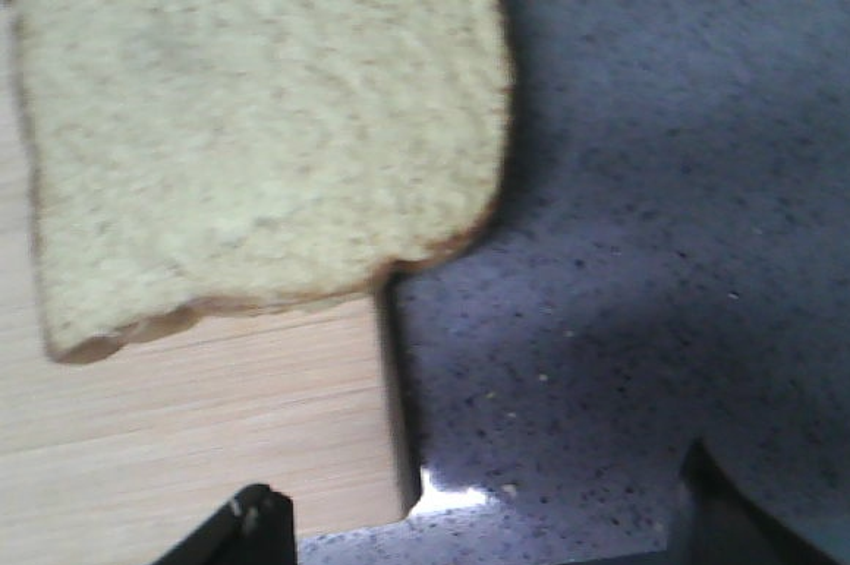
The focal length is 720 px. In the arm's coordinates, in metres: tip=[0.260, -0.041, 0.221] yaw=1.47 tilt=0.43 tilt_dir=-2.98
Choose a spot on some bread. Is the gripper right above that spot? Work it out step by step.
Bread: pixel (242, 154)
Spot straight below the gripper: (523, 452)
Error right in the image ≈ -0.077 m
Error up in the image ≈ 0.091 m
Image right, in the arm's axes = (cos(yaw), sin(yaw)) = (cos(1.47), sin(1.47)) = (0.101, 0.995)
Image up, in the arm's axes = (-sin(yaw), cos(yaw)) = (-0.995, 0.101)
Move = error right × image right + error up × image up = -0.077 × (0.101, 0.995) + 0.091 × (-0.995, 0.101) = (-0.098, -0.067) m
New position = tip + move = (0.260, -0.041) + (-0.098, -0.067) = (0.162, -0.108) m
Length of the move = √((-0.098)² + (-0.067)²) = 0.119 m
Lined up (within 0.02 m)? 0.119 ≥ 0.02, so no
